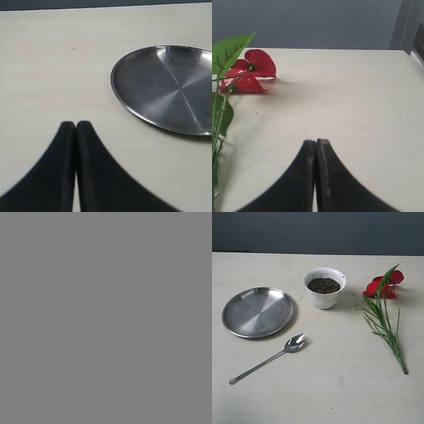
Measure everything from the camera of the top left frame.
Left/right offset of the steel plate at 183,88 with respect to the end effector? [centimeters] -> right 16.0 centimeters
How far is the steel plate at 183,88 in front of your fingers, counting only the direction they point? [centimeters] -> around 26.1 centimeters
